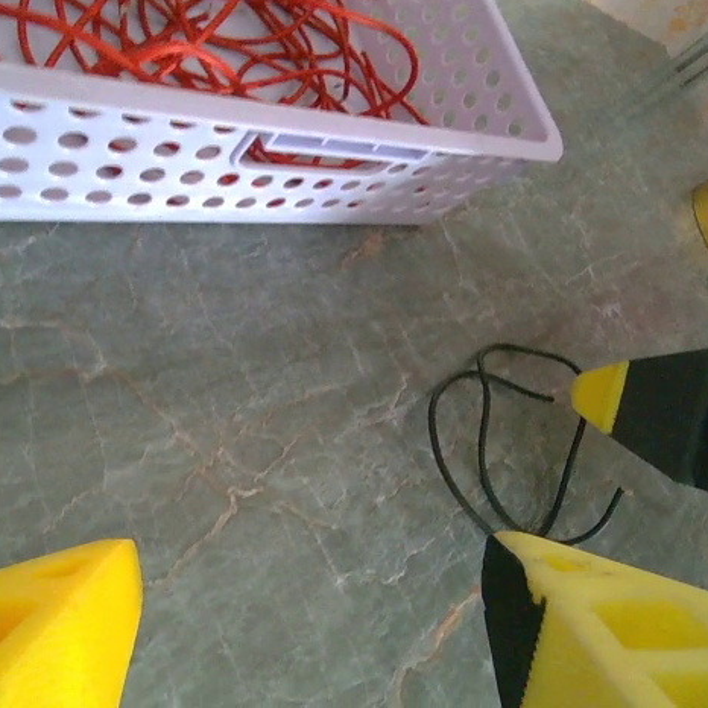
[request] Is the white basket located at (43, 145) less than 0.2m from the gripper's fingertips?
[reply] Yes.
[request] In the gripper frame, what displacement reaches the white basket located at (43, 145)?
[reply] 0.077m left, 0.049m up, 0.109m forward.
